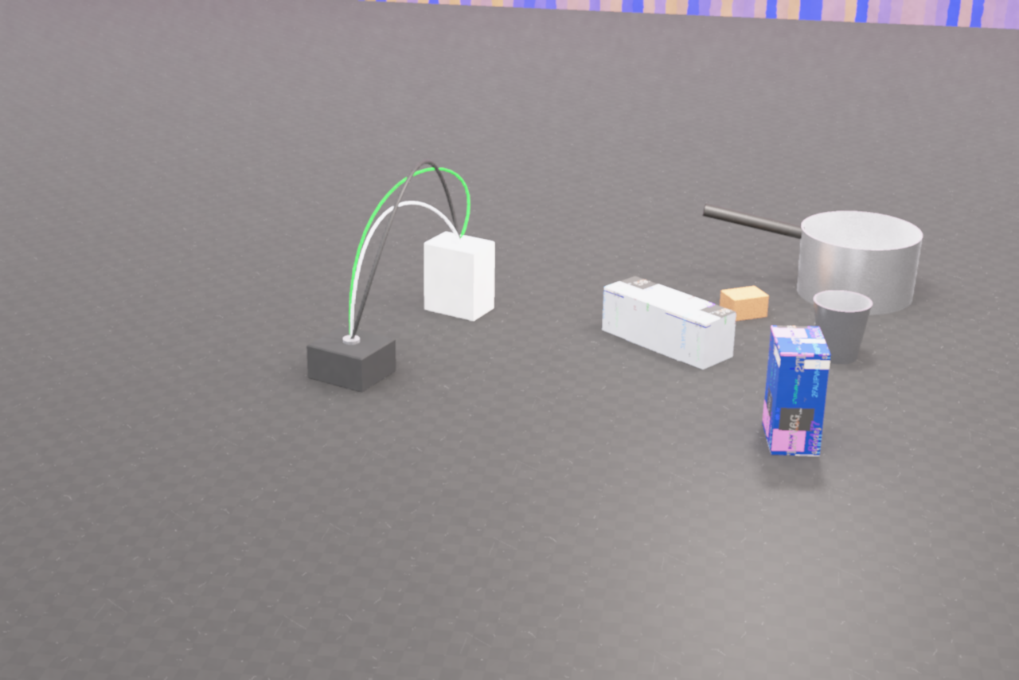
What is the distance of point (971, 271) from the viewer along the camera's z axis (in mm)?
2706

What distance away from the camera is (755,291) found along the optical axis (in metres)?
2.496

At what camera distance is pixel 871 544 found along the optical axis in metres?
1.827

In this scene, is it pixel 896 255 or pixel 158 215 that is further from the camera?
pixel 158 215

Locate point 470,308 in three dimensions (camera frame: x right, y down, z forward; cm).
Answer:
(-6.4, -5.1, 244.7)

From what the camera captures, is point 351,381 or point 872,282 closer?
point 351,381

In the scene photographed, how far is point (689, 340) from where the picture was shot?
229.5 centimetres

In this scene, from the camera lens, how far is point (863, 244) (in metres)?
2.659

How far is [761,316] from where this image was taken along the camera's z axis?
2489 mm

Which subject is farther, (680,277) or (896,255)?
(680,277)

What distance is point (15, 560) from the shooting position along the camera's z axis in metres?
1.759

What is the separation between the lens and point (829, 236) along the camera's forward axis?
2.653 meters

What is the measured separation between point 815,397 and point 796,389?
28mm

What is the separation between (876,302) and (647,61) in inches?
73.77

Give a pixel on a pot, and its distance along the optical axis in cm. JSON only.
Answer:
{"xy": [846, 263], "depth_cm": 248.1}

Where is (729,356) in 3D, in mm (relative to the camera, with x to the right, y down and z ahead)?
(339, 25, 2332)

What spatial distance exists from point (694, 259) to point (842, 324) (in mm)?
504

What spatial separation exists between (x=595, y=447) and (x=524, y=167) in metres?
1.315
